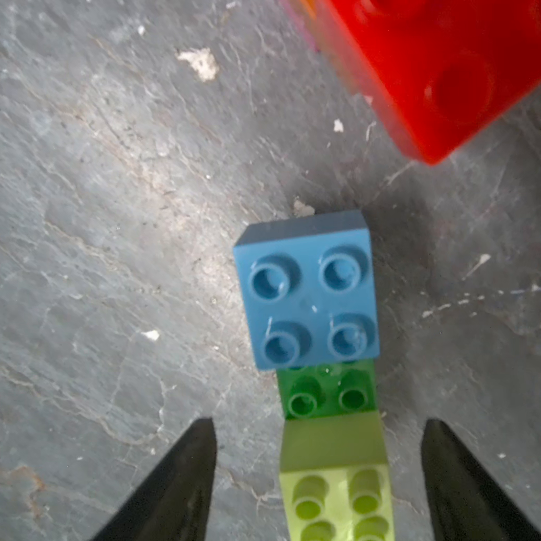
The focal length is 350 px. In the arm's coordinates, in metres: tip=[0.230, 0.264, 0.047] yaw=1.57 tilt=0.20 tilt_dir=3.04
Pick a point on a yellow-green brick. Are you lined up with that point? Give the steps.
Yellow-green brick: at (333, 454)
Spot straight below the gripper: (324, 388)
Error right in the picture ≈ 0.002 m
Error up in the picture ≈ -0.011 m
Picture right, in the arm's axes = (cos(yaw), sin(yaw)) = (cos(1.57), sin(1.57)) = (0.001, 1.000)
Picture up, in the arm's axes = (-sin(yaw), cos(yaw)) = (-1.000, 0.001)
Move = error right * picture right + error up * picture up = 0.002 * (0.001, 1.000) + (-0.011) * (-1.000, 0.001) = (0.011, 0.002) m
Target = tip + move = (0.230, 0.264) + (0.011, 0.002) = (0.241, 0.266) m
Distance to move = sqrt(0.011^2 + 0.002^2) = 0.011 m
Lined up (within 0.02 m)? 0.011 < 0.02, so yes
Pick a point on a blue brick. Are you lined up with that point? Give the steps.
Blue brick: at (305, 265)
Spot straight below the gripper: (324, 388)
Error right in the picture ≈ -0.005 m
Error up in the picture ≈ 0.046 m
Picture right, in the arm's axes = (cos(yaw), sin(yaw)) = (cos(1.57), sin(1.57)) = (0.001, 1.000)
Picture up, in the arm's axes = (-sin(yaw), cos(yaw)) = (-1.000, 0.001)
Move = error right * picture right + error up * picture up = -0.005 * (0.001, 1.000) + 0.046 * (-1.000, 0.001) = (-0.046, -0.005) m
Target = tip + move = (0.230, 0.264) + (-0.046, -0.005) = (0.184, 0.259) m
Distance to move = sqrt((-0.046)^2 + (-0.005)^2) = 0.046 m
Lined up (within 0.02 m)? 0.046 >= 0.02, so no
